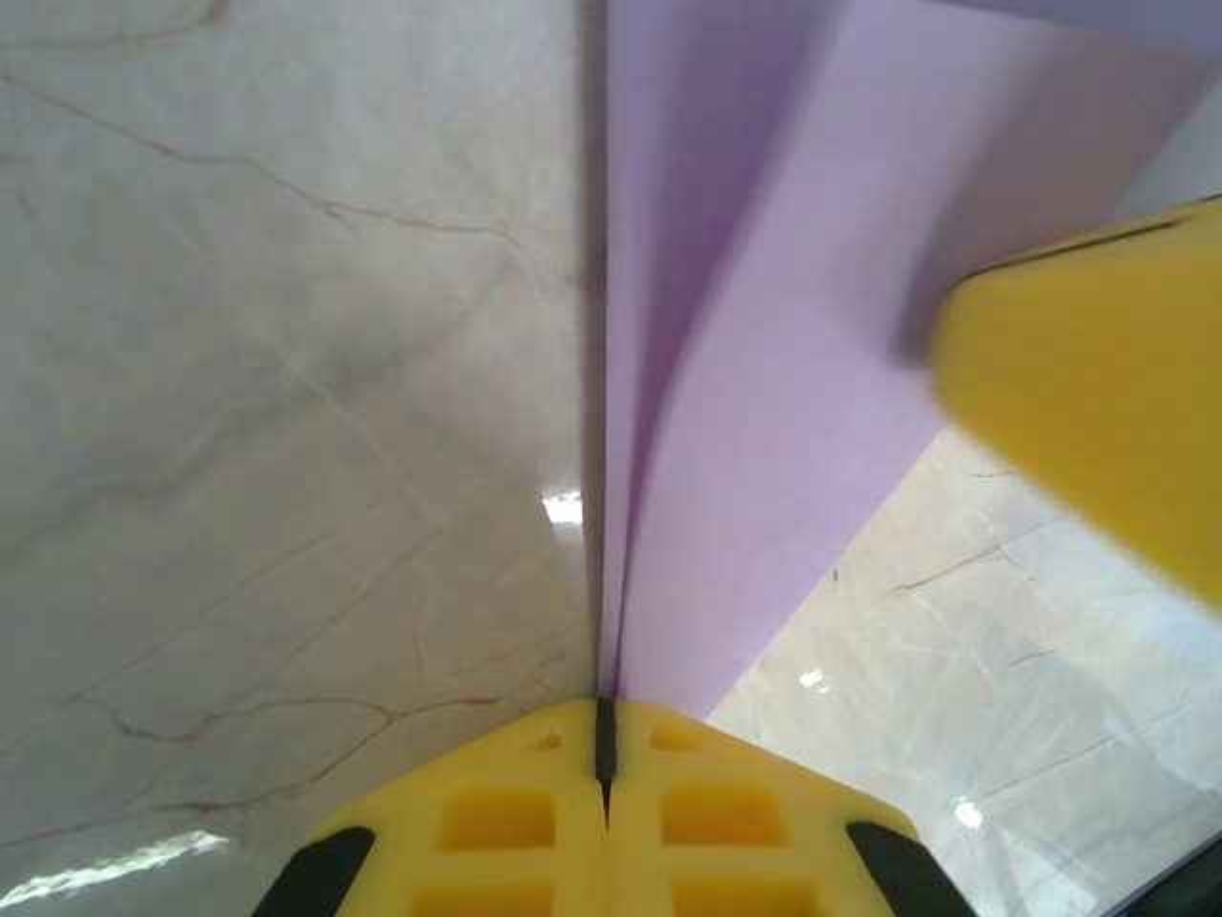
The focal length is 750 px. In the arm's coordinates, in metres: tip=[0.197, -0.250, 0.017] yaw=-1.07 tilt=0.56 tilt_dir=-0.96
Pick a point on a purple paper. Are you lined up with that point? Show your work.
Purple paper: at (821, 161)
Going straight down, the gripper lands at: (594, 731)
Gap right in the image ≈ 0.027 m
Gap up in the image ≈ 0.067 m
Image right, in the arm's axes = (cos(yaw), sin(yaw)) = (cos(-1.07), sin(-1.07)) = (0.480, -0.877)
Image up, in the arm's axes = (-sin(yaw), cos(yaw)) = (0.877, 0.480)
Move = gap right · image right + gap up · image up = 0.027 · (0.480, -0.877) + 0.067 · (0.877, 0.480) = (0.072, 0.008) m
Target = tip + move = (0.197, -0.250) + (0.072, 0.008) = (0.269, -0.242) m
Distance to move = √(0.072² + 0.008²) = 0.072 m
Lined up (within 0.02 m)? 0.072 ≥ 0.02, so no
